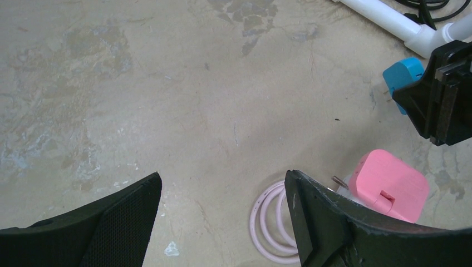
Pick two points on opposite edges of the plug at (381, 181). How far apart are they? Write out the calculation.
Real size ≈ 6.9 cm
Endpoints: (356, 169), (425, 202)
Size in the image = √((425 - 356)² + (202 - 169)²) = 76 px
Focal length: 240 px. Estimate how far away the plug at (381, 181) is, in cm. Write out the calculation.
Depth = focal length · real size / size in the image = 240 · 6.9 / 76 = 21.8 cm
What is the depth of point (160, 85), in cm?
30.9
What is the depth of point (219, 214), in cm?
29.1
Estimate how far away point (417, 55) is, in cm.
35.5
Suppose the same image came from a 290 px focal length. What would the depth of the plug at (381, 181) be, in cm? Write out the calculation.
Depth = focal length · real size / size in the image = 290 · 6.9 / 76 = 26.3 cm
